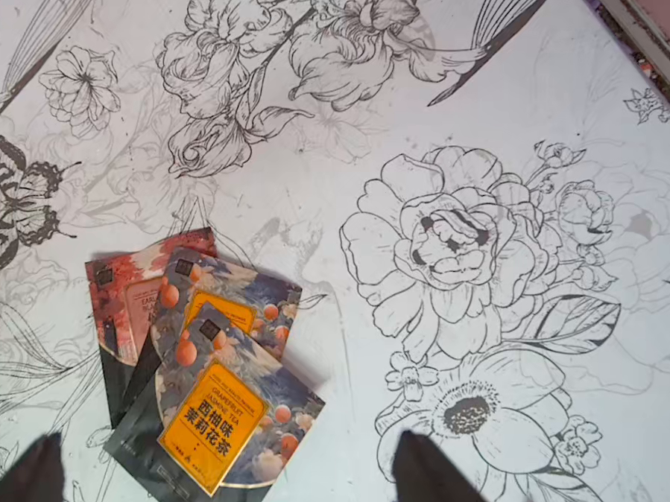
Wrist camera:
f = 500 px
Q1. What is the direct line distance between pixel (x=122, y=26) and pixel (x=492, y=5) in inches? Just the number.
A1. 9.3

Q2. How far apart, point to point, are pixel (x=250, y=155) and pixel (x=451, y=449) in inches? Just the number.
A2. 7.1

Q3. How far does pixel (x=250, y=155) lie from the point of view of this shot in inches? Just the number.
A3. 11.8

Q4. From where this photo was taken, how far away is pixel (x=314, y=456) in inches? Just the number.
A4. 11.2

